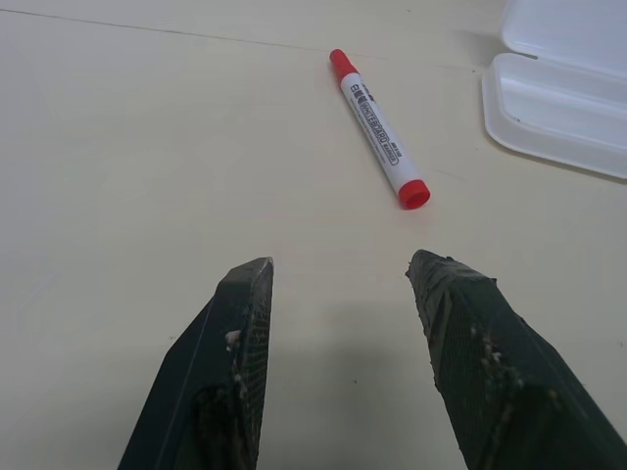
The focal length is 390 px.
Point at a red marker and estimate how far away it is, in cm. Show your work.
Location: (379, 128)
Edges: (365, 134), (388, 122)
Span in pixels = sqrt((388 - 365)^2 + (134 - 122)^2) = 26 px
Physical span ≈ 1.3 cm
Distance from the camera = focal length * physical span / span in pixels = 390 * 1.3 / 26 = 19.5 cm
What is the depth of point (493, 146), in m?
0.221
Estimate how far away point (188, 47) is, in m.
0.241
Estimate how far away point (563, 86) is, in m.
0.278
